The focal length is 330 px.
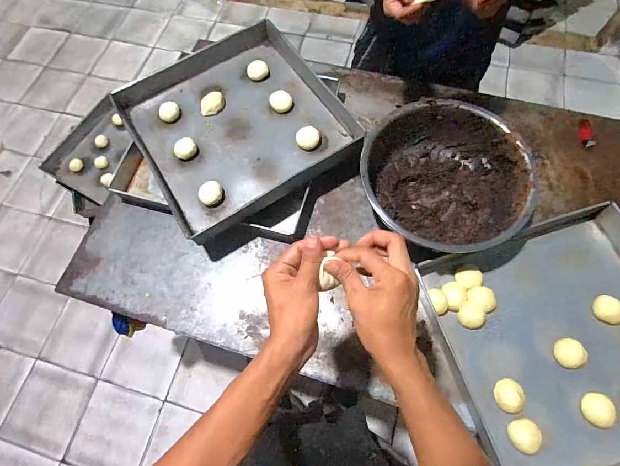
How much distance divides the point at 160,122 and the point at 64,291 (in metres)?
0.445

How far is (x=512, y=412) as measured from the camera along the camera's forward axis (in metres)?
0.618

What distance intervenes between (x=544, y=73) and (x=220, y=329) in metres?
2.117

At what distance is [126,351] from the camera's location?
1.403 m

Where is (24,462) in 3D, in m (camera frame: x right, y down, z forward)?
(-1.095, 0.879, 1.277)

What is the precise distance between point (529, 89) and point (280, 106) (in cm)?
172.0

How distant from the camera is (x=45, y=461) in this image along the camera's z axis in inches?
50.16

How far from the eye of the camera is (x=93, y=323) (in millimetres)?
1473

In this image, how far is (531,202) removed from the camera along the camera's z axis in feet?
2.138

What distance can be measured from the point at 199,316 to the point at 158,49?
76.33 inches

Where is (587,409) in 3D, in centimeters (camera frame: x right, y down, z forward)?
(52.3, 33.3, 62.7)

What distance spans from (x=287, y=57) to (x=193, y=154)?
357mm

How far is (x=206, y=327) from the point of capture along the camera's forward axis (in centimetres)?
71.3

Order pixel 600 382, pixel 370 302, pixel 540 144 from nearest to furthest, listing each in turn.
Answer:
pixel 370 302 → pixel 600 382 → pixel 540 144

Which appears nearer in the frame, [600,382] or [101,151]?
[600,382]

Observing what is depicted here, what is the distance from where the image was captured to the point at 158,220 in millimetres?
788

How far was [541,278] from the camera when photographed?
743 mm

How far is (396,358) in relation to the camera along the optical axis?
1.127 feet

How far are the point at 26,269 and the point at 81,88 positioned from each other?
43.66 inches

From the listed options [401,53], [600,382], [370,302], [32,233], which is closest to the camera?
[370,302]

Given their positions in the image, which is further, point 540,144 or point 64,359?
point 64,359

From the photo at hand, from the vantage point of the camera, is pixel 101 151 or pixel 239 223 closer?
pixel 239 223

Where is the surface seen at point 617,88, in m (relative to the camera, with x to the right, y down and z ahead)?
(1.588, -0.748, 1.719)
